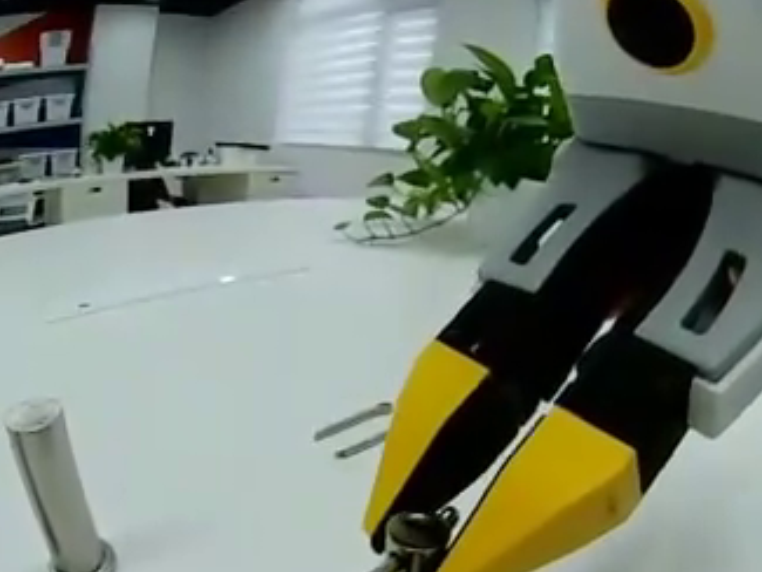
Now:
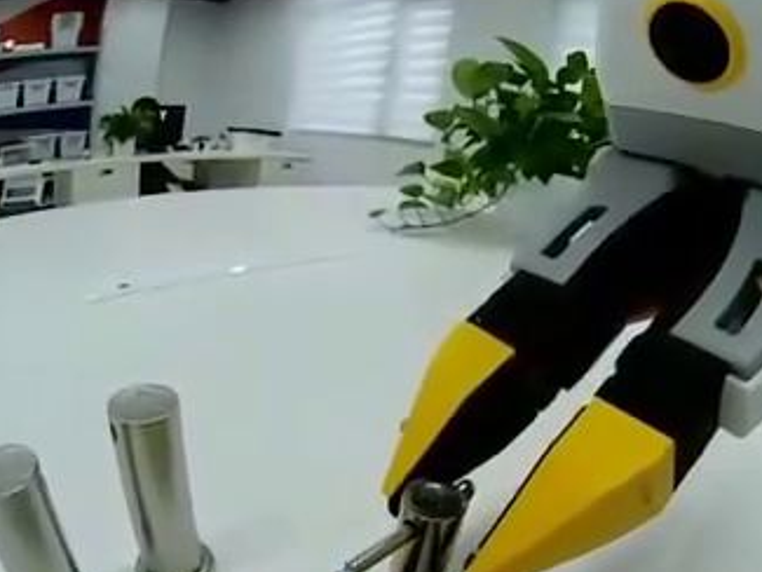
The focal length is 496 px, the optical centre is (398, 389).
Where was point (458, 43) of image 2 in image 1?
[442, 53]
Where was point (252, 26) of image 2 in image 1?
[238, 41]
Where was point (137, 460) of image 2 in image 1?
[31, 468]
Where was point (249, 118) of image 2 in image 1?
[237, 133]
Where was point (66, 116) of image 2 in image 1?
[56, 133]
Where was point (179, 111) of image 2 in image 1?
[167, 127]
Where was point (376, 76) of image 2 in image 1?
[362, 87]
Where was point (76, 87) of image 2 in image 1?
[65, 105]
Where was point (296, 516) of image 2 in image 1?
[199, 522]
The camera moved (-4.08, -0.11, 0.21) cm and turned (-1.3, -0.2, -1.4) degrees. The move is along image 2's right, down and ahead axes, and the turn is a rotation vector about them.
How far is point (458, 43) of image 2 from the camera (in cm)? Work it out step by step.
In image 1: (442, 53)
Lens distortion: too large to triangulate
Depth by eye ≈ 251.0 cm
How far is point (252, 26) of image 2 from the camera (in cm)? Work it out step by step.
In image 1: (238, 41)
Lens distortion: too large to triangulate
Depth by eye ≈ 389.2 cm
